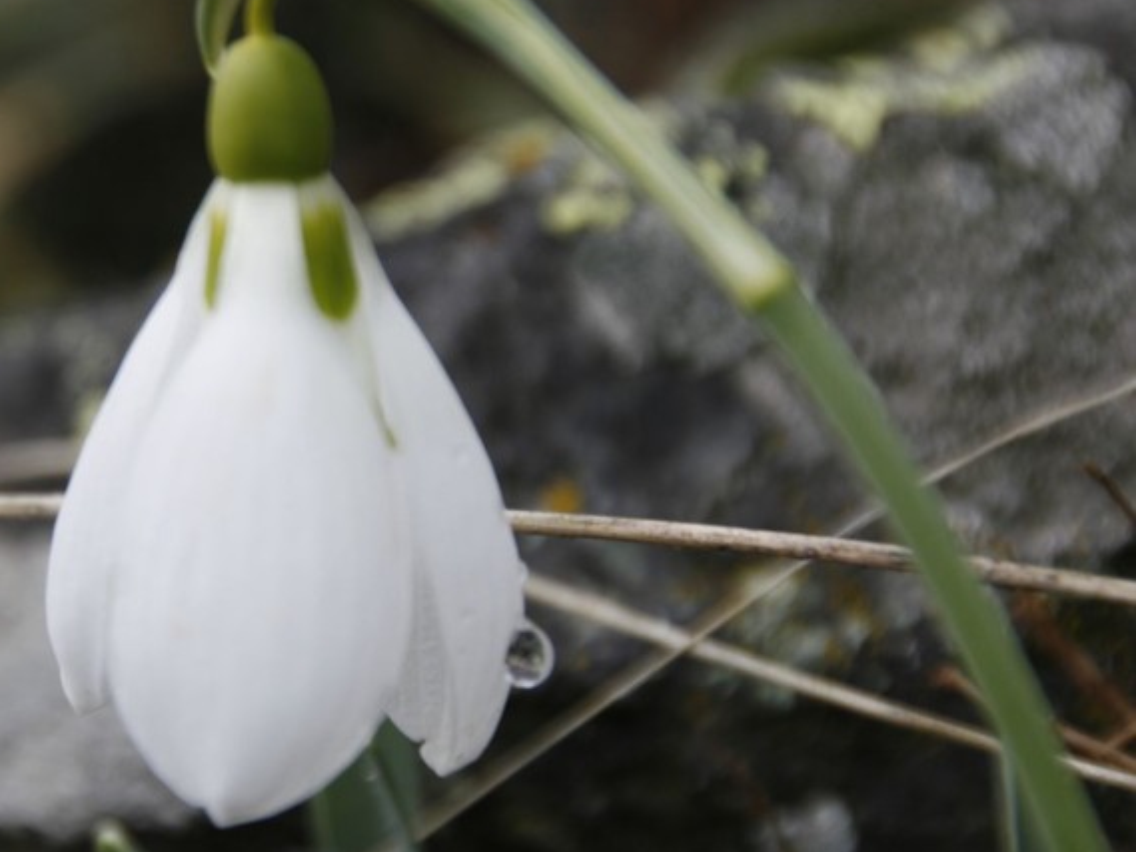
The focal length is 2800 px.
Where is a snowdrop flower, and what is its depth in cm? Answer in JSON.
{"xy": [280, 491], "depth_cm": 11.1}
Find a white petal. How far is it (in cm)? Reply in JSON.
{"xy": [262, 547], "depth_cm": 11.1}
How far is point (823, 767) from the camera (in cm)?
16.0
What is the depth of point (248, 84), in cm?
11.3
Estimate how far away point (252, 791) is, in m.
0.110
